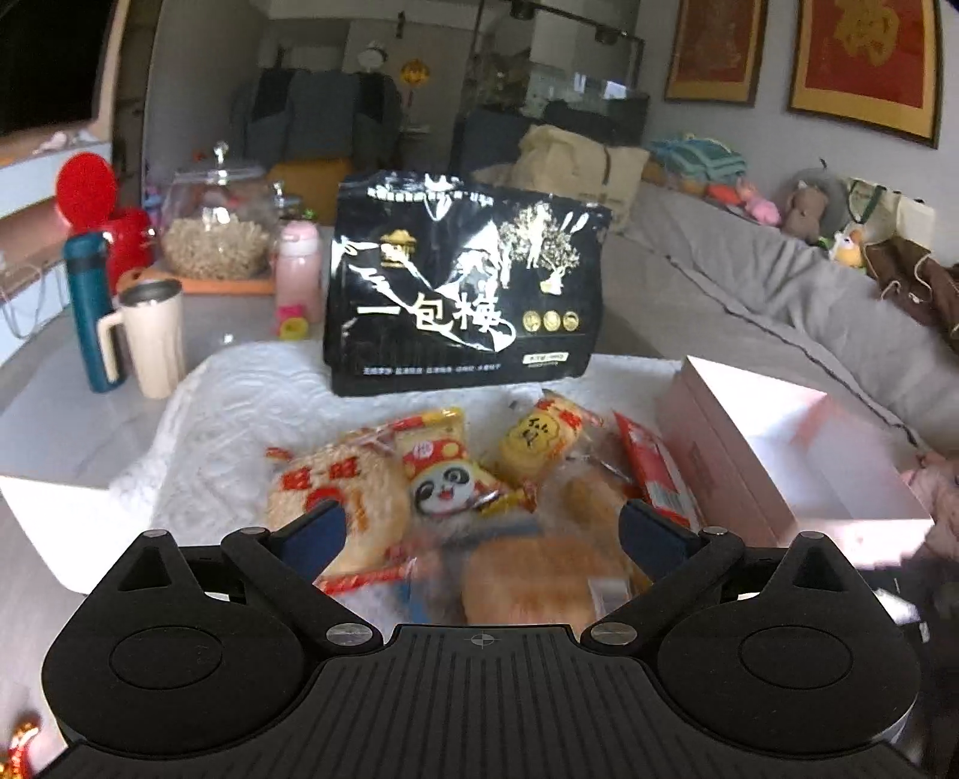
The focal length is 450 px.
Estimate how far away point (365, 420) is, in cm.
30.9
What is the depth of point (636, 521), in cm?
12.5
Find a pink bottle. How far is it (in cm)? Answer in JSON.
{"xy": [297, 269], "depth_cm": 65.0}
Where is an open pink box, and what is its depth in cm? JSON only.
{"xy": [786, 455], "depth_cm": 37.9}
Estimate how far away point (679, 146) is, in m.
1.53
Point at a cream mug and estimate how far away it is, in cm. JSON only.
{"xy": [150, 338], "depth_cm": 42.6}
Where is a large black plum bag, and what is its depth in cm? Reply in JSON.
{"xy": [468, 294], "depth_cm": 33.8}
